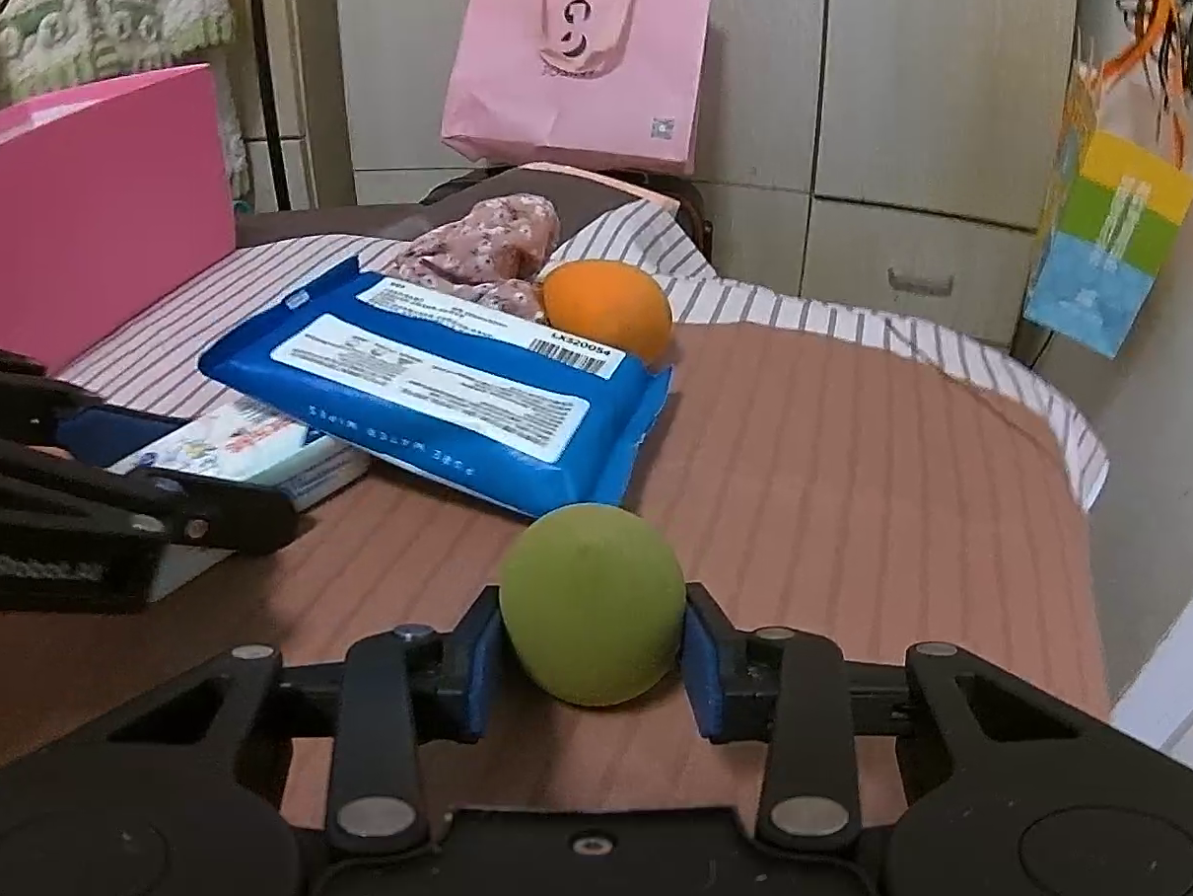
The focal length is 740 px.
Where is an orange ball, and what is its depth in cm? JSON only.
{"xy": [605, 300], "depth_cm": 24.7}
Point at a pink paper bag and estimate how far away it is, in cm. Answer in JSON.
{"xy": [578, 64], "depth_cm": 80.4}
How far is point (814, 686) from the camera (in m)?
0.081
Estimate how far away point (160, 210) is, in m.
0.311
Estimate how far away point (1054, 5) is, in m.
0.708
